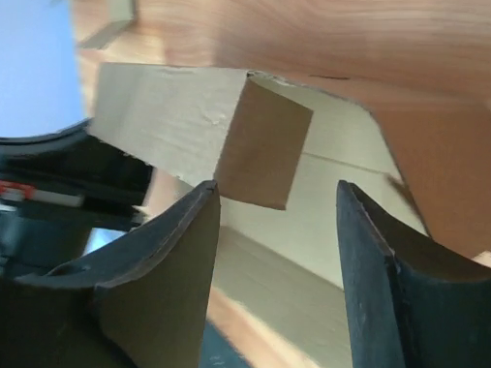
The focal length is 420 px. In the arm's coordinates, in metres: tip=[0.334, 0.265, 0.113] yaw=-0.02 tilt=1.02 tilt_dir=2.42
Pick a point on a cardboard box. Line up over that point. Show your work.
Cardboard box: pixel (279, 135)
Spot straight below the gripper: (422, 141)
Gap right in the picture ≈ -0.016 m
Gap up in the picture ≈ 0.014 m
Picture right, in the arm's axes = (cos(yaw), sin(yaw)) = (cos(-0.02), sin(-0.02)) = (1.000, -0.020)
Picture up, in the arm's axes = (-sin(yaw), cos(yaw)) = (0.020, 1.000)
Move = gap right × picture right + gap up × picture up = -0.016 × (1.000, -0.020) + 0.014 × (0.020, 1.000) = (-0.016, 0.014) m
New position = tip + move = (0.334, 0.265) + (-0.016, 0.014) = (0.318, 0.279) m
Length of the move = √((-0.016)² + 0.014²) = 0.021 m
Already lined up (within 0.02 m)? 0.021 ≥ 0.02, so no
